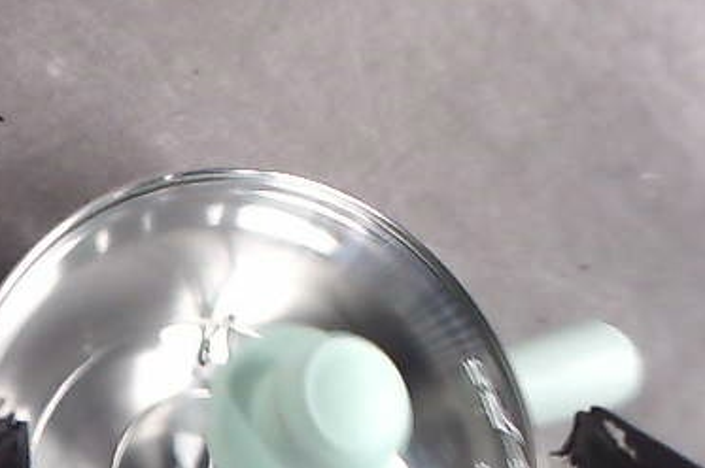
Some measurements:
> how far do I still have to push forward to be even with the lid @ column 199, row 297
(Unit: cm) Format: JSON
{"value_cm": 11.7}
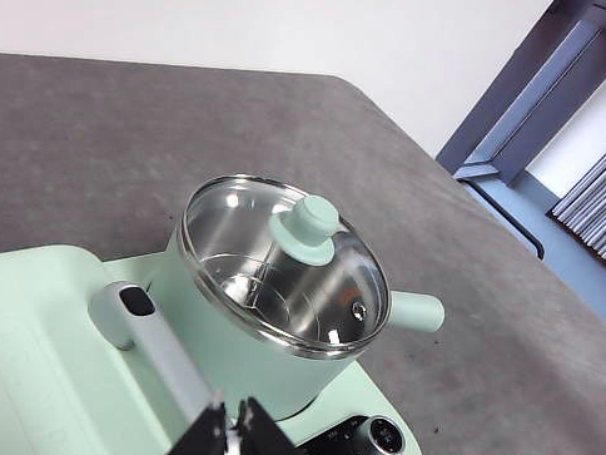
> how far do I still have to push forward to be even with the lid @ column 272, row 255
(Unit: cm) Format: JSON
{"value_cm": 25.9}
